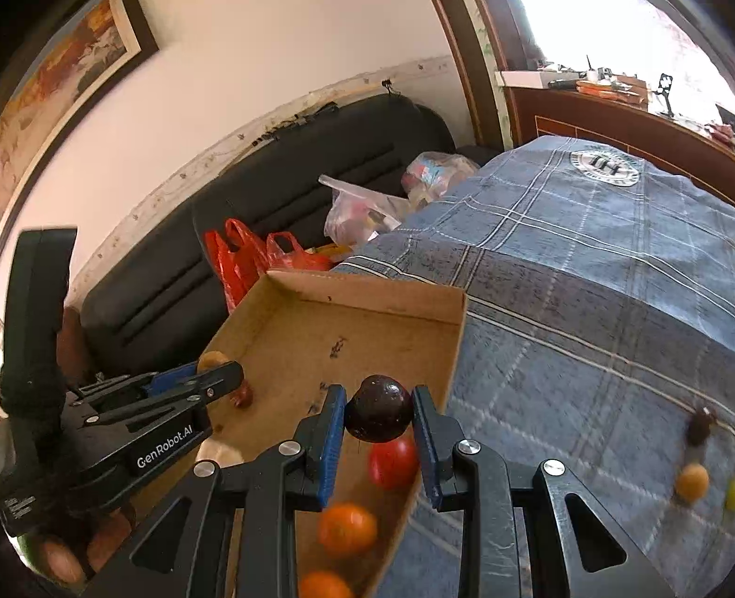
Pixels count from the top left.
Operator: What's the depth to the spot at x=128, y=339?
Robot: 93.3 cm, roughly.
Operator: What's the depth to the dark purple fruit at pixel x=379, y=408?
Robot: 10.4 cm, roughly.
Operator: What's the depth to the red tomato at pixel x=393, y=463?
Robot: 13.8 cm, roughly.
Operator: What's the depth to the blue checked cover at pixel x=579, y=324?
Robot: 18.0 cm, roughly.
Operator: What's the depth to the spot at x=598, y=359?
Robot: 15.6 cm, roughly.
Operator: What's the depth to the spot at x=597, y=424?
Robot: 12.8 cm, roughly.
